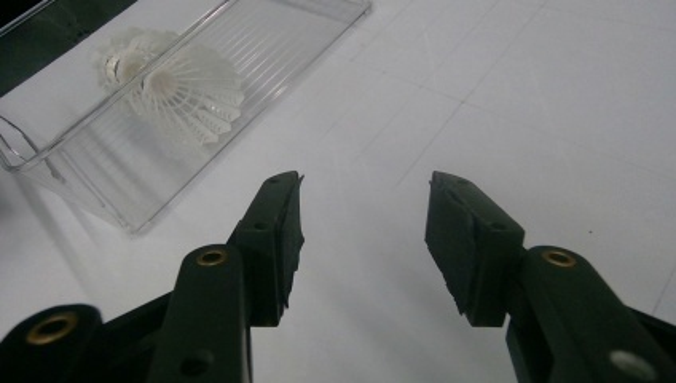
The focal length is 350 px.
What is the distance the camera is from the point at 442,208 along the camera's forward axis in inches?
3.68

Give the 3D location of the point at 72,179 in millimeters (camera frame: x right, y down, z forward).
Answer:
(-200, -9, 260)

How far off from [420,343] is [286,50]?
0.236 m

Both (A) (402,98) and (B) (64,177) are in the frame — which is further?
(B) (64,177)

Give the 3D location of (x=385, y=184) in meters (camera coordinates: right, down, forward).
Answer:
(0.027, -0.004, 0.196)

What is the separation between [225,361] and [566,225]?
169 millimetres

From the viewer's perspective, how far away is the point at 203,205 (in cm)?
21.8

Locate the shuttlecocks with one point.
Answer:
[187, 91]

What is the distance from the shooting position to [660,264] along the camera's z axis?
146mm

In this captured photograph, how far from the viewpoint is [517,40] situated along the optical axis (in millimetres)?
229

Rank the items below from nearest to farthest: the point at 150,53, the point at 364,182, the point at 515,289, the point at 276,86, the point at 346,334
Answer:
1. the point at 515,289
2. the point at 346,334
3. the point at 364,182
4. the point at 150,53
5. the point at 276,86

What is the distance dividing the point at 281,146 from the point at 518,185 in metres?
0.143

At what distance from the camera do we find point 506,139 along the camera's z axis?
0.634ft

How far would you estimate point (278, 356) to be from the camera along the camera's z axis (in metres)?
0.162

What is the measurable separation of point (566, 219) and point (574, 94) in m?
0.082

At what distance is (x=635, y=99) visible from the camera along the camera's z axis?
0.188m

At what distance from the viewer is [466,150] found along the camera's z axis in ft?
0.641

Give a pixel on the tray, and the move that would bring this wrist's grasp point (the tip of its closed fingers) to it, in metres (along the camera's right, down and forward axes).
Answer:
(303, 48), offset (-0.036, -0.120, 0.164)

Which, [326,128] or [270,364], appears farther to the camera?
[326,128]
